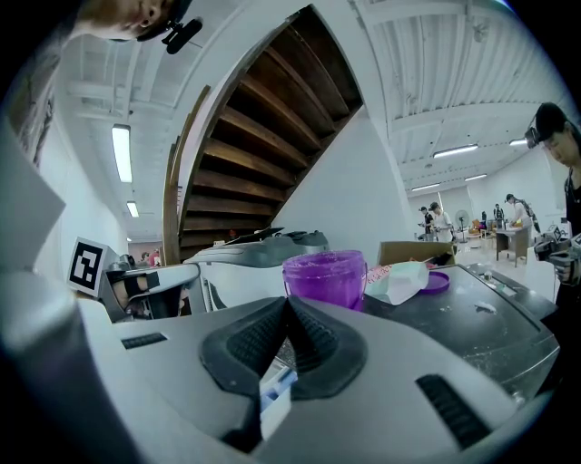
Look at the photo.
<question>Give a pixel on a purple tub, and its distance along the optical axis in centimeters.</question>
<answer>(325, 275), 20 cm</answer>
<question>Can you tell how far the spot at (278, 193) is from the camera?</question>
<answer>approximately 181 cm</answer>
